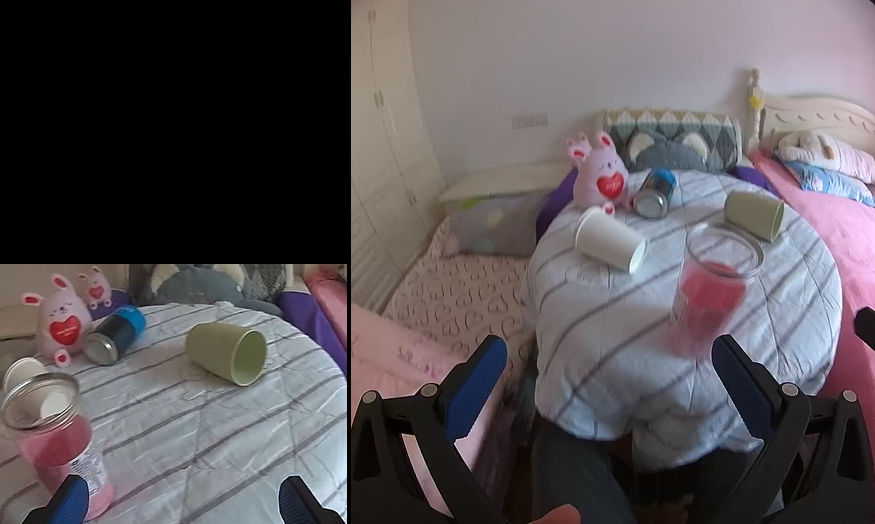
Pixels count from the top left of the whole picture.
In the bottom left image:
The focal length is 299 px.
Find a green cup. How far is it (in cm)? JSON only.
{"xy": [230, 352], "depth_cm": 36.8}
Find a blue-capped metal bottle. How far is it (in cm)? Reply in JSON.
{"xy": [116, 332], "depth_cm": 45.8}
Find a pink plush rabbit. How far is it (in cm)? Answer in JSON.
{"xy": [60, 323], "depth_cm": 47.3}
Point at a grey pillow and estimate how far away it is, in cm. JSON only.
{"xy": [203, 280], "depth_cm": 103.4}
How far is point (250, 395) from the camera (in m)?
0.385
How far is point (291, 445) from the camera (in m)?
0.314
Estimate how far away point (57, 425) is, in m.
0.200
